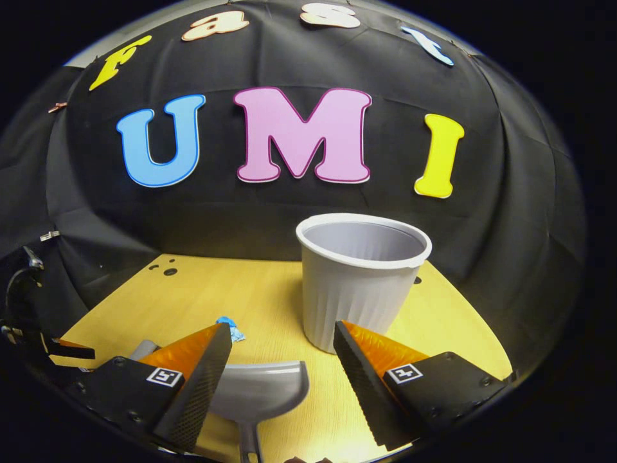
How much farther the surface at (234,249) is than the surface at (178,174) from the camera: 152 mm.
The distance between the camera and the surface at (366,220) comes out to 415 mm.
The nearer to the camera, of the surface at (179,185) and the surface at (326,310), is the surface at (326,310).
